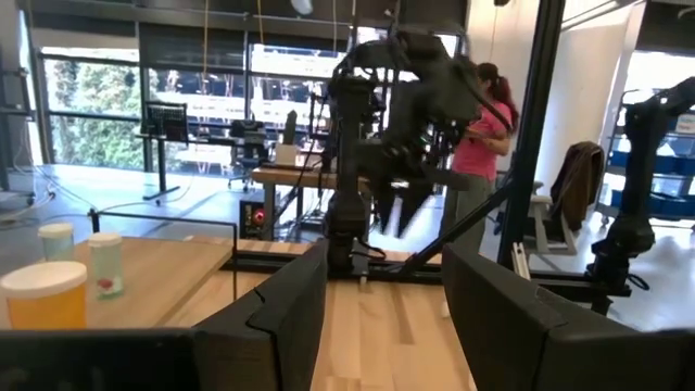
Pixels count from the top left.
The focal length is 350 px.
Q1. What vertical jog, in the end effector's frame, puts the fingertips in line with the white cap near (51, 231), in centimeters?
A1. Down by 9.0cm.

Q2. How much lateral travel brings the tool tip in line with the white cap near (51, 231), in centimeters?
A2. Left by 30.2cm.

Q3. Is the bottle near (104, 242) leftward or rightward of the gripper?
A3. Left.

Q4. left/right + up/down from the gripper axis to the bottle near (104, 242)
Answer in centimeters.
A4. Left by 24.3cm, down by 9.5cm.

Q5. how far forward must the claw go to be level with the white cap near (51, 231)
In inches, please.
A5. ~8.2in.

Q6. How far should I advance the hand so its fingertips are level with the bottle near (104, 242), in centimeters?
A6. ~19.7cm.

